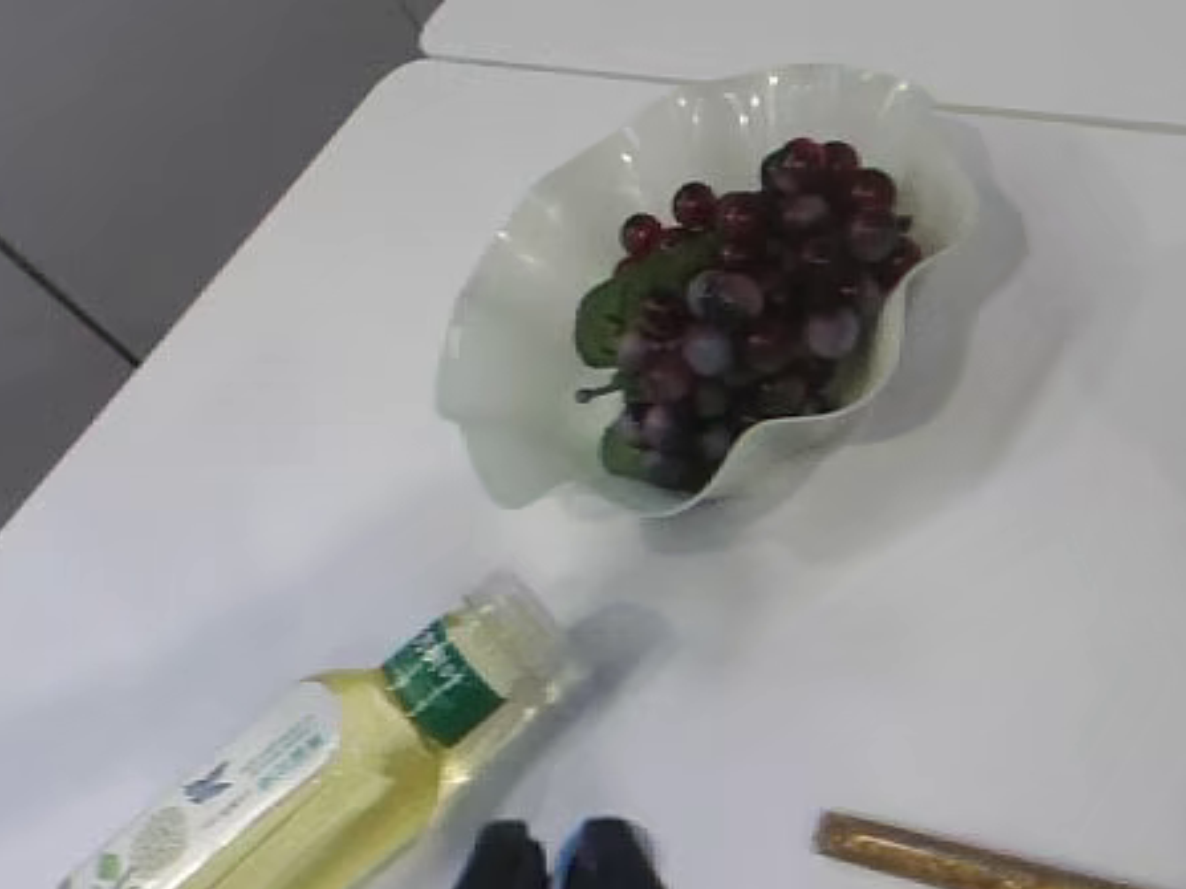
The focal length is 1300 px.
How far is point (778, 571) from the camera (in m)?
0.482
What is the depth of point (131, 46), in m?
1.227
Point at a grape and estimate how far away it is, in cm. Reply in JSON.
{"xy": [693, 205], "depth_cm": 55.4}
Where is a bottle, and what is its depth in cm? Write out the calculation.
Pixel: (279, 823)
Edge pixels: (253, 726), (376, 872)
Apparent size = √((376 - 253)² + (872 - 726)²) = 191 px
Real size ≈ 7.2 cm
Distance from the camera = focal length · real size / apparent size = 1300 · 7.2 / 191 = 49.0 cm
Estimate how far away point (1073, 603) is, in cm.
41.4
